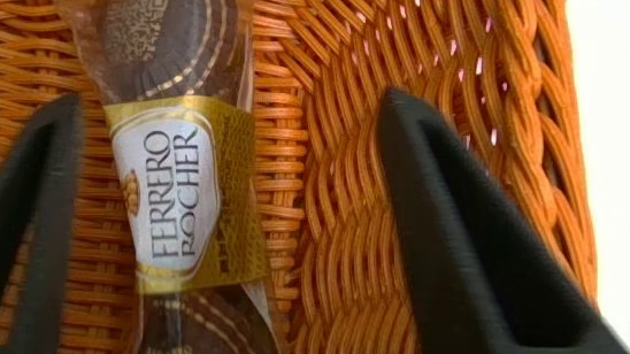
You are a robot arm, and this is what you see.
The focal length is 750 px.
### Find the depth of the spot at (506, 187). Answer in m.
0.146 m

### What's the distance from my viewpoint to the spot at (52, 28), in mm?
214 mm

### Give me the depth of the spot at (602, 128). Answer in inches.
10.2 in

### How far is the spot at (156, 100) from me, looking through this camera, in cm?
16.7 cm

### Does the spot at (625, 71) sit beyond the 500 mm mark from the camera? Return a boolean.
False

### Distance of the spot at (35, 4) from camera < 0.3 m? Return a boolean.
True

